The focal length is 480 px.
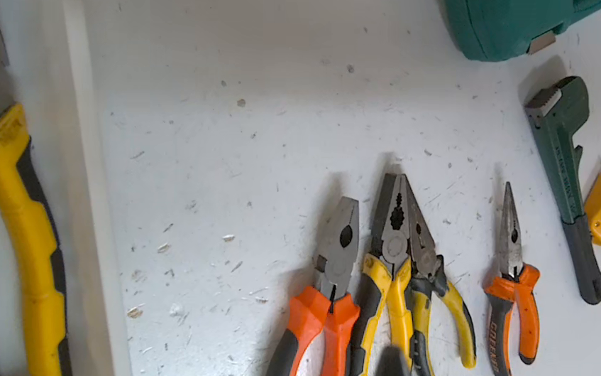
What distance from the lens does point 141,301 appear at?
0.256 metres

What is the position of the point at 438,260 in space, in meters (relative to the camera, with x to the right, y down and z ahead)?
(0.101, 0.049, 0.328)

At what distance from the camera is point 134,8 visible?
24.1 cm

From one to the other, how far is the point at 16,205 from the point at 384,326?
0.220 m

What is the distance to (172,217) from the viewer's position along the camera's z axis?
0.846ft

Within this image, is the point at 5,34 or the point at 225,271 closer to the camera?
the point at 5,34

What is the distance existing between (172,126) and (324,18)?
10.3cm

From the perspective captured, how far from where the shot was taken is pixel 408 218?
310 mm

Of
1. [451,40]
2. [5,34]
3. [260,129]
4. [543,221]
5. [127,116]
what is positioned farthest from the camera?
[543,221]

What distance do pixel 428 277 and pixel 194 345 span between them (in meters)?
0.158

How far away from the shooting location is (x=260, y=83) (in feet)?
0.883

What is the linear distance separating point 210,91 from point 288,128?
4.5 cm

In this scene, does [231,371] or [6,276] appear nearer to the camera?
[6,276]

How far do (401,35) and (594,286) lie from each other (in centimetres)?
31.6

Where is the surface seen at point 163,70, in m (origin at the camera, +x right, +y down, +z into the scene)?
(-0.062, -0.052, 0.249)

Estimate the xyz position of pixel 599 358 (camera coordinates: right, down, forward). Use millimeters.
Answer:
(333, 178, 466)

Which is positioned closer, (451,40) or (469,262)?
(451,40)

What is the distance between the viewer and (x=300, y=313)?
0.278 meters

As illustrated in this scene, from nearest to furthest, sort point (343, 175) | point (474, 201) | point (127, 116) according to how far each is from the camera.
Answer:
1. point (127, 116)
2. point (343, 175)
3. point (474, 201)

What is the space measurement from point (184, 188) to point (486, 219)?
0.230m

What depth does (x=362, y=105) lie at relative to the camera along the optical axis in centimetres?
29.8

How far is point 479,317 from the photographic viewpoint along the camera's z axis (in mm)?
370

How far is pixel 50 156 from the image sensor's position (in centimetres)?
23.2
